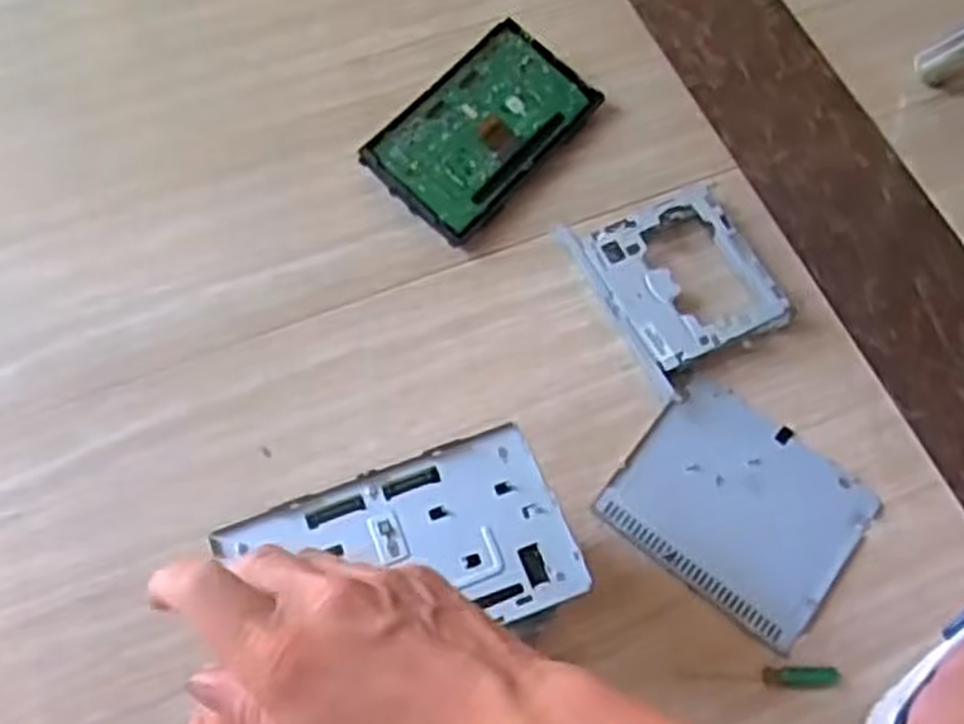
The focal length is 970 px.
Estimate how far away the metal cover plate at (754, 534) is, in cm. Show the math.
Edges: (644, 436), (836, 580)
True size ≈ 19.0 cm
Apparent size = √((836 - 644)² + (580 - 436)²) = 240 px
Depth = focal length · true size / apparent size = 970 · 19.0 / 240 = 76.8 cm
